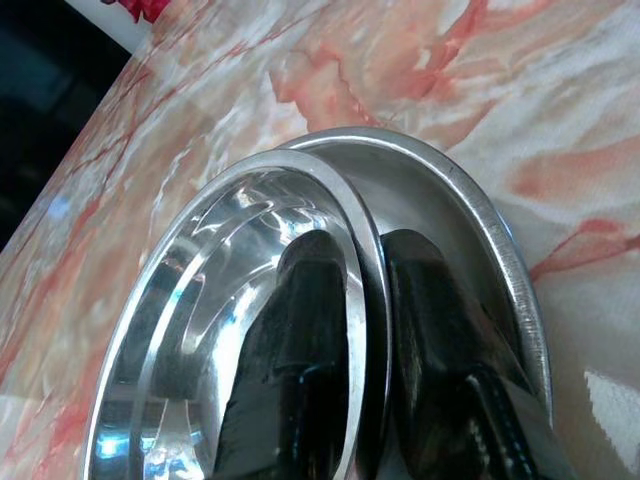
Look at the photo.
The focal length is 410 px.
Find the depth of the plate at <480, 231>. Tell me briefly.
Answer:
Seen from the camera, the plate at <480, 231> lies at a depth of 10.9 cm.
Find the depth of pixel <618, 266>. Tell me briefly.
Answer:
Seen from the camera, pixel <618, 266> lies at a depth of 11.0 cm.
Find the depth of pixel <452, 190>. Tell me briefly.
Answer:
Seen from the camera, pixel <452, 190> lies at a depth of 12.0 cm.
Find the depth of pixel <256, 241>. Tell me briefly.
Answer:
Seen from the camera, pixel <256, 241> lies at a depth of 17.1 cm.
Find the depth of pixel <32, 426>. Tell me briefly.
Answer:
Seen from the camera, pixel <32, 426> lies at a depth of 31.7 cm.
